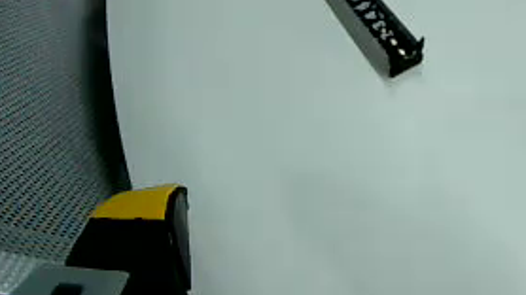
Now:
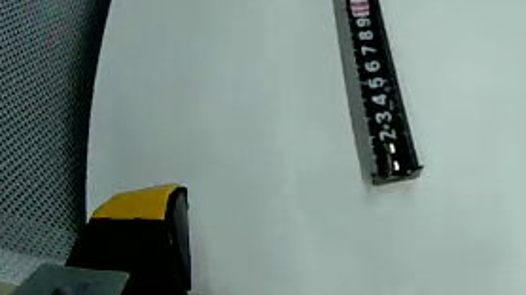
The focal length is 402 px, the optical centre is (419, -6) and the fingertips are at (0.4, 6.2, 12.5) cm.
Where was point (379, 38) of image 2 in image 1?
[375, 4]
